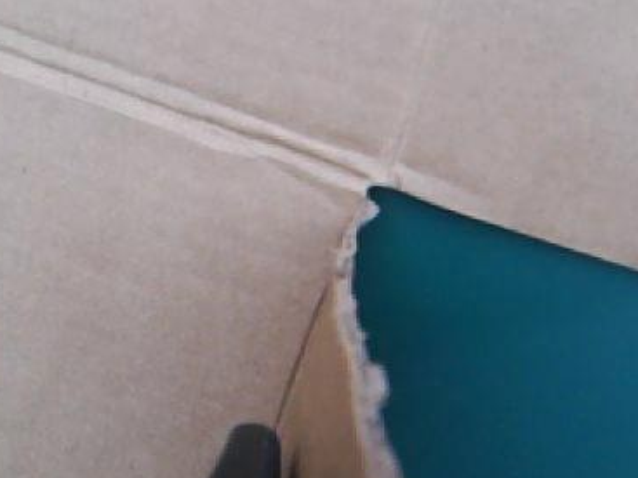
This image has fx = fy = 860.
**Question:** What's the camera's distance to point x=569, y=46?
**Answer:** Roughly 13.1 centimetres.

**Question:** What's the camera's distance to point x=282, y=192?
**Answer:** Roughly 14.2 centimetres.

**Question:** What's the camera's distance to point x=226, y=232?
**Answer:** Roughly 14.5 centimetres.

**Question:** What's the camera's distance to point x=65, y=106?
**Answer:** Roughly 14.2 centimetres.

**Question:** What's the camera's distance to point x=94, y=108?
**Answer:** Roughly 14.2 centimetres.

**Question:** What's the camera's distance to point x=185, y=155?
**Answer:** Roughly 14.2 centimetres.

